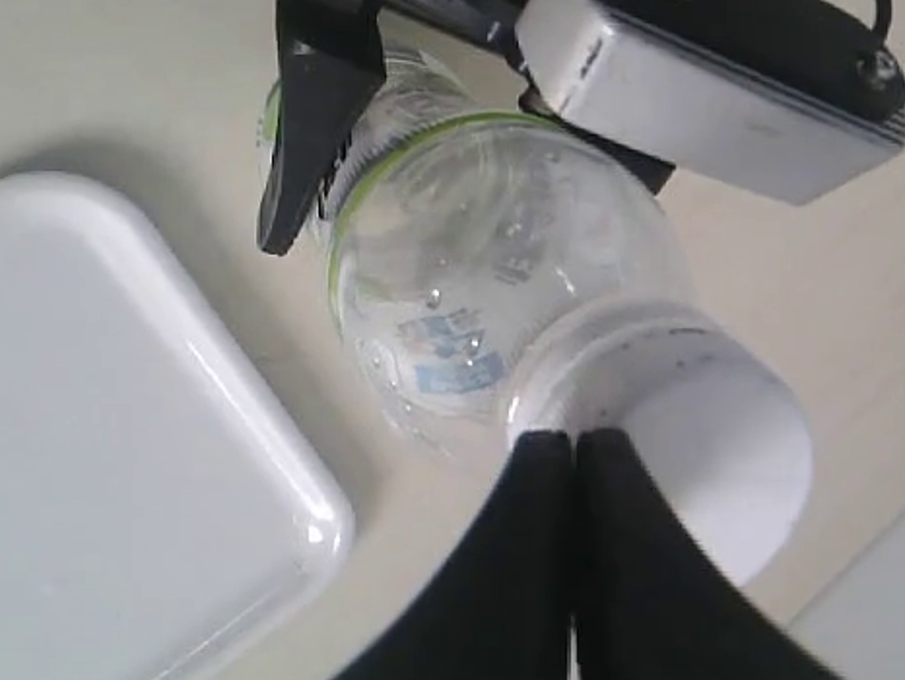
1. What's the straight-line gap from fingertip to the bottle cap seen at x=694, y=430?
Approximately 0.02 m.
